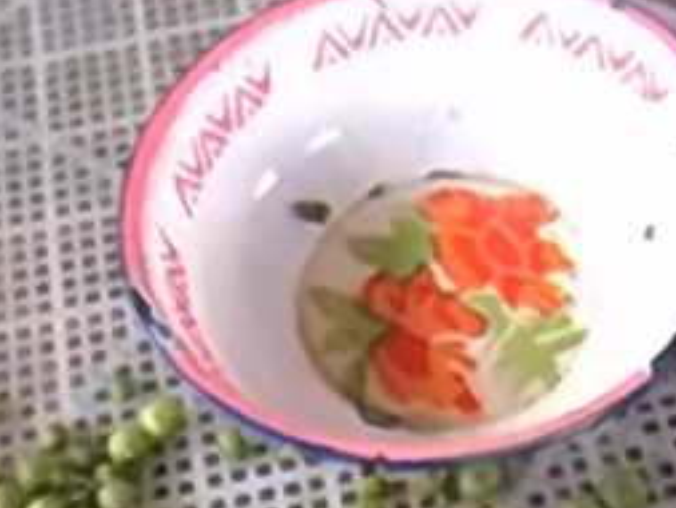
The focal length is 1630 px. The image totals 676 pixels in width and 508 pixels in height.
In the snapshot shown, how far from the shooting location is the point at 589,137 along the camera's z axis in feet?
1.834

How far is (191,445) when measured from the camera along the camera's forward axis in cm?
53.6

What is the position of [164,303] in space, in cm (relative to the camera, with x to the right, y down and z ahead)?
(-5.3, 1.5, 50.3)

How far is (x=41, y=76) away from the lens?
0.641m

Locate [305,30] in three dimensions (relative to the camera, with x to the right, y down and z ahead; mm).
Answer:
(-11, -77, 561)

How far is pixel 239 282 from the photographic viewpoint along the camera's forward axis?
1.780ft

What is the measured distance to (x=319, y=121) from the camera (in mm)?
571

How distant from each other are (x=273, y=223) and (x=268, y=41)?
2.45 inches

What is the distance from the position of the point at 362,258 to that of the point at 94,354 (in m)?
0.096

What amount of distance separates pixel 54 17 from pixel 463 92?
0.599ft

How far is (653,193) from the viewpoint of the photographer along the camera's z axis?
0.537m

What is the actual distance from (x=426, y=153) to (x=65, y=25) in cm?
16.8

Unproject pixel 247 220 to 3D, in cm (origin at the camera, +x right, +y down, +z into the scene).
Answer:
(-3.1, -1.1, 55.8)

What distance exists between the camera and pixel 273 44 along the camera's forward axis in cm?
56.0

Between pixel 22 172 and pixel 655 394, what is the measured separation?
25.1cm

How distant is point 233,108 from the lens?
0.558 metres

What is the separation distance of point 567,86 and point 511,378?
0.352ft

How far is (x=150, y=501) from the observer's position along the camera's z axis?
1.733 ft
